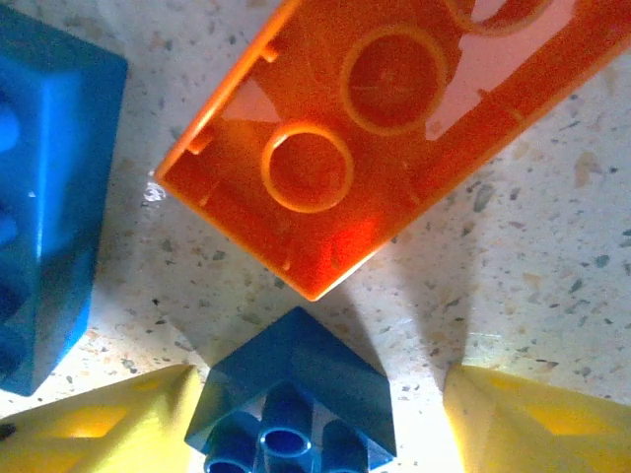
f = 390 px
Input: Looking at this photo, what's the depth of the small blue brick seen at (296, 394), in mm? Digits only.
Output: 71
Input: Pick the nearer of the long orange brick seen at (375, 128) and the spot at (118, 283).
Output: long orange brick seen at (375, 128)
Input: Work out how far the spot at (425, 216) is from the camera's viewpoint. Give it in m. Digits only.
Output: 0.070
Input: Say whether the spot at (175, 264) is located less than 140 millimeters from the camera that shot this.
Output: yes
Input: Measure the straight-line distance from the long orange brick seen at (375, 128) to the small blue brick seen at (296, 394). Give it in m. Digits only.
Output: 0.049
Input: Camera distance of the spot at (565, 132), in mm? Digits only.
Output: 61
